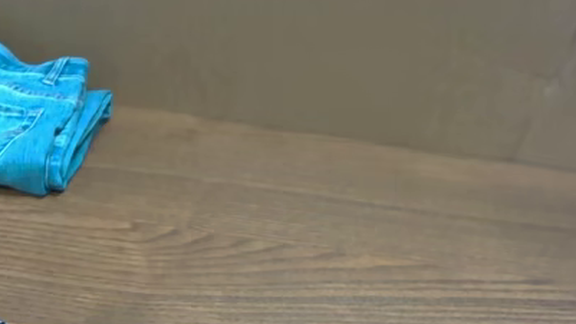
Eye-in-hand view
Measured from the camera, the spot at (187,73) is 58 centimetres away.
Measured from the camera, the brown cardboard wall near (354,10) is 56 centimetres away.
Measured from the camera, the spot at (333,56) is 58 centimetres away.
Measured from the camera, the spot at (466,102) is 62 centimetres away.
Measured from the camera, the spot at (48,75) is 49 centimetres away.
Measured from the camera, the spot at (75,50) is 56 centimetres away.
